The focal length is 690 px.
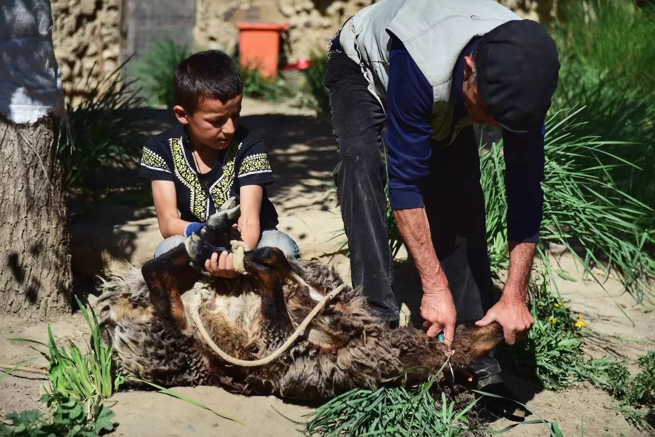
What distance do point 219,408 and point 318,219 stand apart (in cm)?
201

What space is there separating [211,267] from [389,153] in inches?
31.8

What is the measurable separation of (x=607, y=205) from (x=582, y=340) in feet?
2.92

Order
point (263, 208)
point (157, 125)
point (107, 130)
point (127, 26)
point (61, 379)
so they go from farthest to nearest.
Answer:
point (127, 26) > point (157, 125) > point (107, 130) > point (263, 208) > point (61, 379)

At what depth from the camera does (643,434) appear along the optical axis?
10.4 feet

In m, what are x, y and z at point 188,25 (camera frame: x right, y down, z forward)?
(-2.19, -3.03, 10.77)

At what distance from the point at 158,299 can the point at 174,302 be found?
0.06 metres

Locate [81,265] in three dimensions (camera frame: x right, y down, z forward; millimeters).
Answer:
(-1498, 285, 4176)

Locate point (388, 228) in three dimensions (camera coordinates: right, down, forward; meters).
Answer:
(0.34, 0.06, 3.87)

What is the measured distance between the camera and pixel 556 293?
13.9 feet

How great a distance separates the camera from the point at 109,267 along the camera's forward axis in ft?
13.6

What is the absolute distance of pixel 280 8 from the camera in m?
10.4

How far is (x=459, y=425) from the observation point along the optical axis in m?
2.76

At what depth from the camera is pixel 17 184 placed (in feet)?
11.3

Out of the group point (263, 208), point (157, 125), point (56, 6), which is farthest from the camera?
point (56, 6)

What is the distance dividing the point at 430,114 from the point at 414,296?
1394mm

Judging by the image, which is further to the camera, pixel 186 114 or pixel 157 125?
pixel 157 125

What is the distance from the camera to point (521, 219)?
2.76m

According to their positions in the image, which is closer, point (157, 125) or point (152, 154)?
point (152, 154)

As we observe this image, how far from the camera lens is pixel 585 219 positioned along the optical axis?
3.89 meters

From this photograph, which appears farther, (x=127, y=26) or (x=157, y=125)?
(x=127, y=26)

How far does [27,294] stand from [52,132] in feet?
2.82

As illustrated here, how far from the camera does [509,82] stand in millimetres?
2250
